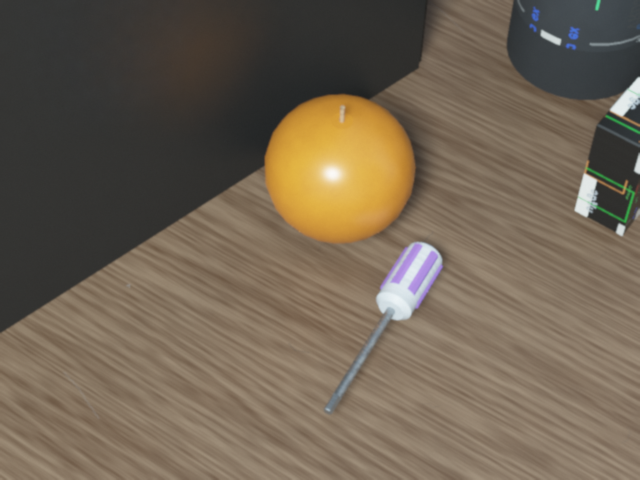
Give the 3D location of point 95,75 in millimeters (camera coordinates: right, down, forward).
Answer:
(-106, -77, 662)

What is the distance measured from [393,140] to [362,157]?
23 millimetres

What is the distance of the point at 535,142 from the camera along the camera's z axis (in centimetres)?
82.9

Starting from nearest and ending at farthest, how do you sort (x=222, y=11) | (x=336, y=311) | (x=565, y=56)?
(x=222, y=11) → (x=336, y=311) → (x=565, y=56)

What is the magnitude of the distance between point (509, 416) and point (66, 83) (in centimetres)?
27.4

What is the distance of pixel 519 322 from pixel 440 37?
0.221 meters

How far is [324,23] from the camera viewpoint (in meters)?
0.766

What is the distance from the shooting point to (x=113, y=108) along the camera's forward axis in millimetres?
686

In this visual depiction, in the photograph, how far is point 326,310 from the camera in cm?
74.9

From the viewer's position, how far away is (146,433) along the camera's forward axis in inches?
27.55

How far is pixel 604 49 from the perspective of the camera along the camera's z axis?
0.819m

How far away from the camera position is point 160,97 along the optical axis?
70.6cm

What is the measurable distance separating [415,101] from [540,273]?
0.473ft

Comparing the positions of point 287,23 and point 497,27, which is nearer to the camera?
point 287,23

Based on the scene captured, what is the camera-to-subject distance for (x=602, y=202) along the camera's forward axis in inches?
30.59

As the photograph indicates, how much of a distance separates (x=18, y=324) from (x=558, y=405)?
0.930 feet

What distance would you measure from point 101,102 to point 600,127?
0.261m

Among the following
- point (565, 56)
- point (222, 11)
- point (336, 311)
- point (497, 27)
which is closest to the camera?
point (222, 11)

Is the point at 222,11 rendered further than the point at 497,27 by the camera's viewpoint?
No

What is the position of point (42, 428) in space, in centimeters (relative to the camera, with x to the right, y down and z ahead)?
(-13.8, 9.4, 70.0)

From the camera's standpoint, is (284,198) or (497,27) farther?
(497,27)

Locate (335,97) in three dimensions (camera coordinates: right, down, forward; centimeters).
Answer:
(0.8, -7.6, 75.1)

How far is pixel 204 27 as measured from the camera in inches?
27.41
